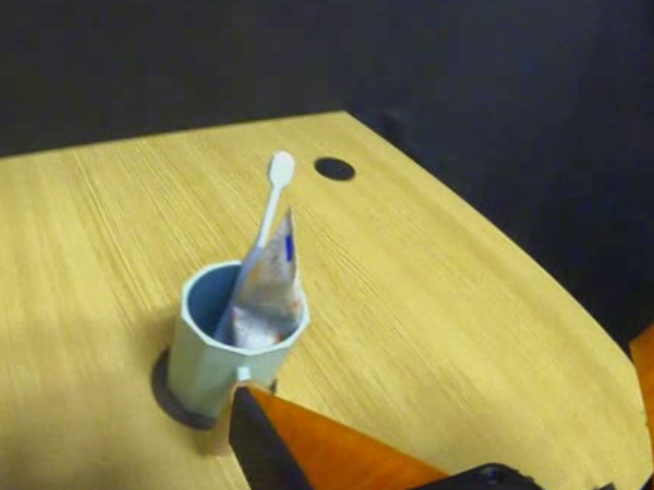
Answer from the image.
Work out how far the spot at pixel (12, 260) is from the camera's viewpoint.
30.7 cm
how much behind the spot at pixel (337, 3) is the spot at pixel (384, 157)
9.7 cm
Which of the spot at pixel (397, 373) and the spot at pixel (235, 155) is at the greater distance from the camera?
the spot at pixel (235, 155)
what depth is the spot at pixel (104, 66) at
36.8 cm
